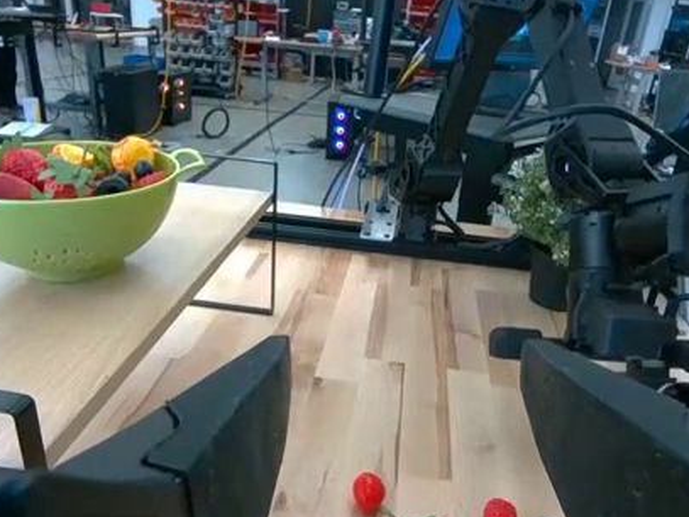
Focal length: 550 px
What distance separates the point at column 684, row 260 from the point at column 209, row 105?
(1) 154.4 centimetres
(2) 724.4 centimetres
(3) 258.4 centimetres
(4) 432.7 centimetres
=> 4
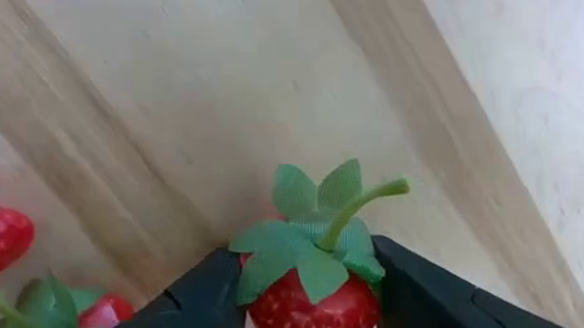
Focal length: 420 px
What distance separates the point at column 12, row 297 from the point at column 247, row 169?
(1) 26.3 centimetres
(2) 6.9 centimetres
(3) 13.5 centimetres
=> 2
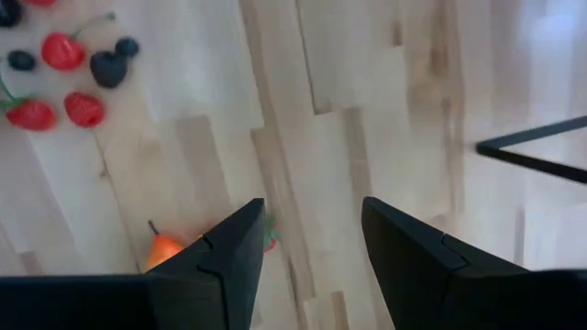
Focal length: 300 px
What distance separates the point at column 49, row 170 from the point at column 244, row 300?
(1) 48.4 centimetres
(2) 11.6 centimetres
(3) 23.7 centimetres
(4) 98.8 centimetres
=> 3
